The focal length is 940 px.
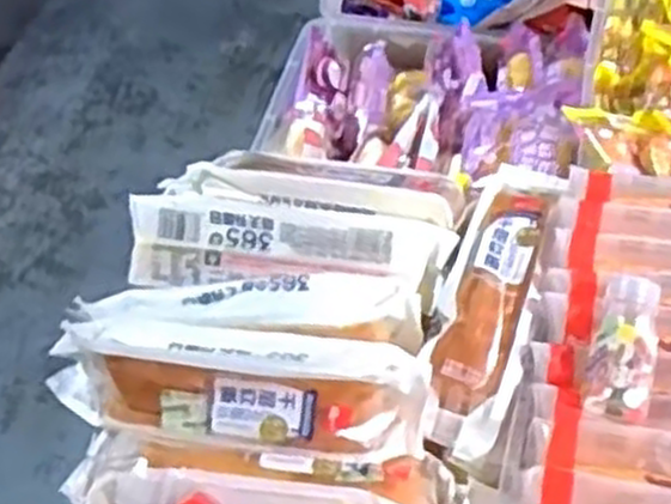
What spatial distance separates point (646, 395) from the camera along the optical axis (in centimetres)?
54.6

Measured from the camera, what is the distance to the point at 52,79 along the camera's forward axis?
2059 millimetres

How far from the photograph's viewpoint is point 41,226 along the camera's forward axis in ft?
6.099

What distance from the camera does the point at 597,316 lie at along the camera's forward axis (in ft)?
1.951

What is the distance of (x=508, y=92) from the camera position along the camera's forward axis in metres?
0.857

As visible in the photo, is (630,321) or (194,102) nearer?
(630,321)

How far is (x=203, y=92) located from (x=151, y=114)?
128 millimetres

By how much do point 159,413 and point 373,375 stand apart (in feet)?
0.484

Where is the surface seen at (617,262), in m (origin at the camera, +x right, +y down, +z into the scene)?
(0.187, 0.007, 0.615)

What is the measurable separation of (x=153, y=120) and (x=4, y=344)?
585 mm

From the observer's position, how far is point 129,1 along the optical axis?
2.261 m

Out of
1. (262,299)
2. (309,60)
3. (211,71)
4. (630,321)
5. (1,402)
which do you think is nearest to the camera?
(630,321)

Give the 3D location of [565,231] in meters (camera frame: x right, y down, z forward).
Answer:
(0.156, -0.014, 0.635)

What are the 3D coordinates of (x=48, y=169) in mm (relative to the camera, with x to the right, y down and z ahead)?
(-582, -168, 1943)

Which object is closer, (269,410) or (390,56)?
(269,410)

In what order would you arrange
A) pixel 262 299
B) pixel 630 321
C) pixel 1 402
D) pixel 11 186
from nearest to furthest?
pixel 630 321, pixel 262 299, pixel 1 402, pixel 11 186

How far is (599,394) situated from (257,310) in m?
0.234

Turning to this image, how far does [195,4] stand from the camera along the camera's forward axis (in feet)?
7.509

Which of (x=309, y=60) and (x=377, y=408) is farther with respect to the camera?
(x=309, y=60)

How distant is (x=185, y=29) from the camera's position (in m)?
2.218

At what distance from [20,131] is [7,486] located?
78.4 centimetres

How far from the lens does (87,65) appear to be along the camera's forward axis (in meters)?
2.100

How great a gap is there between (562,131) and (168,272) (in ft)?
1.099
